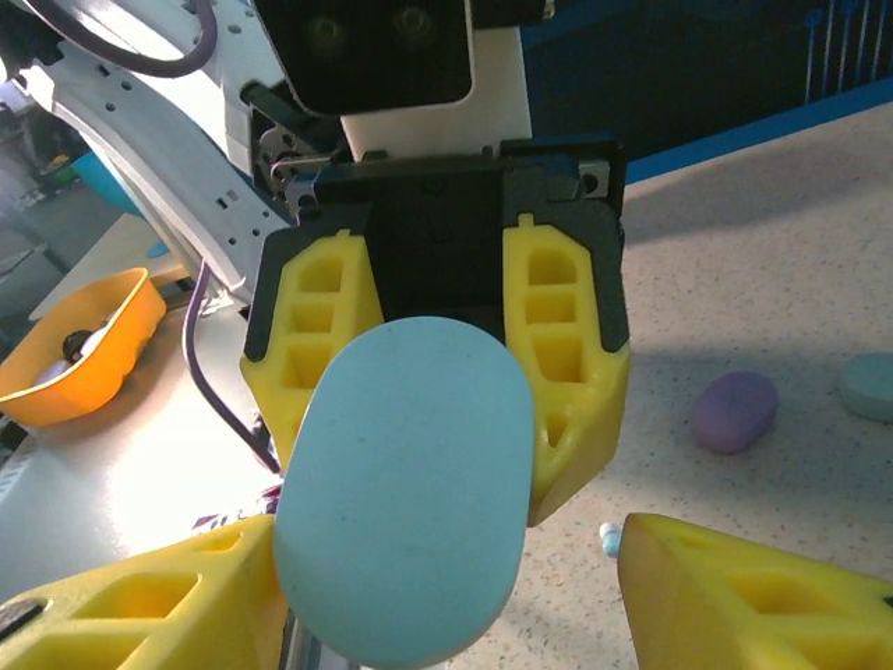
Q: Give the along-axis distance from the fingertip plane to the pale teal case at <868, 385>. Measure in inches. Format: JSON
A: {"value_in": 8.6}
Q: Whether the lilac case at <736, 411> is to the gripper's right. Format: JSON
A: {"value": true}
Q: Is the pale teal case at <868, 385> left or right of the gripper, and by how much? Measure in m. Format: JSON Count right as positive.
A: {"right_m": 0.255}
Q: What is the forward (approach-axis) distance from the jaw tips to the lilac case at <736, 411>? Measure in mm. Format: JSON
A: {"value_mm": 224}
